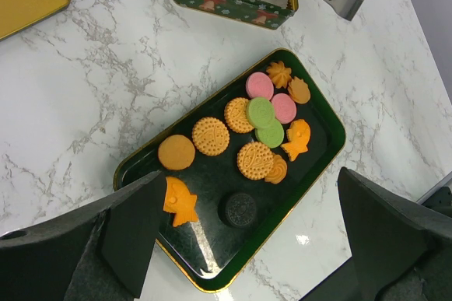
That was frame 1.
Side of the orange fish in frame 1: right.
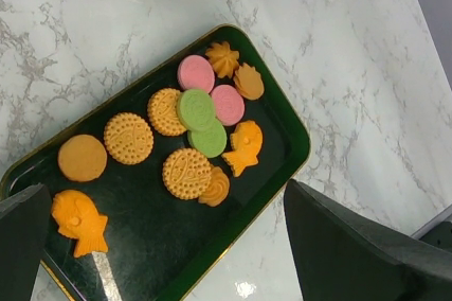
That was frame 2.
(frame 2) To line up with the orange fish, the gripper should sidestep left.
